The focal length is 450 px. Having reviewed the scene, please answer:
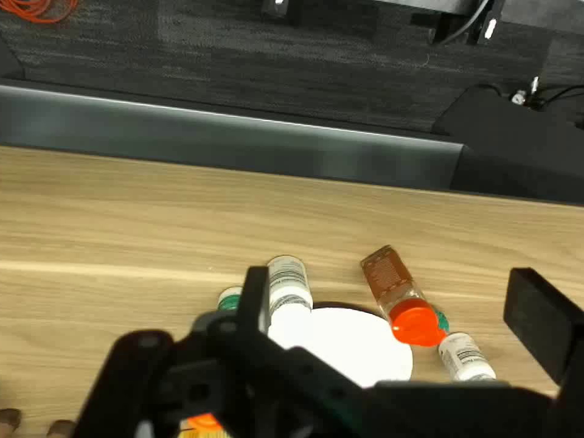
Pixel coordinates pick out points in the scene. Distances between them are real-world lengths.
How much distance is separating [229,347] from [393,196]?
38.0cm

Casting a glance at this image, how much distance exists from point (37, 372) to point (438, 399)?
56.1 cm

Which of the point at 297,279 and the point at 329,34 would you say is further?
the point at 329,34

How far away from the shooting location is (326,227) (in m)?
0.473

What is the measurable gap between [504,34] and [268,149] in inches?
33.56

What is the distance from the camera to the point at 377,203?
465mm

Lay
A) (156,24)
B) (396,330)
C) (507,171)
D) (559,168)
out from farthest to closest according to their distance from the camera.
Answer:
1. (156,24)
2. (507,171)
3. (559,168)
4. (396,330)

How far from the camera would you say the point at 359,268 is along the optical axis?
0.500 m

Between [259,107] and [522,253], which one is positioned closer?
[522,253]

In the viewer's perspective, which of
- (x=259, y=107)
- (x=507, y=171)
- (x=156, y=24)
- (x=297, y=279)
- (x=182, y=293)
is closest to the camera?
(x=297, y=279)

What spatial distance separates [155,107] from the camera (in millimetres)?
1261

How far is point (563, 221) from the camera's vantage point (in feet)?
1.614

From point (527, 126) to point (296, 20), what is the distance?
0.733 meters

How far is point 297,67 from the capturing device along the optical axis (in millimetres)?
1427

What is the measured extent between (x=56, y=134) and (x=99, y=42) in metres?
0.315

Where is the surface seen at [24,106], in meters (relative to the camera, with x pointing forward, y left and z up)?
(1.238, 0.725, 0.307)

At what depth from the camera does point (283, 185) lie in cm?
44.7

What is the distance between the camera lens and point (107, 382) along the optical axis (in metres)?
0.095

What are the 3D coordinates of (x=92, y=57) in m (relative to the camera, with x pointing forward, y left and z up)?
(1.382, 0.607, 0.492)

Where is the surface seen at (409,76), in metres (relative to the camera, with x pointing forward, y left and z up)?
(1.459, -0.388, 0.469)

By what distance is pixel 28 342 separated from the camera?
506 millimetres

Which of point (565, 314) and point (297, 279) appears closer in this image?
point (565, 314)

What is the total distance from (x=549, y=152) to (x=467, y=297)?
2.123 feet
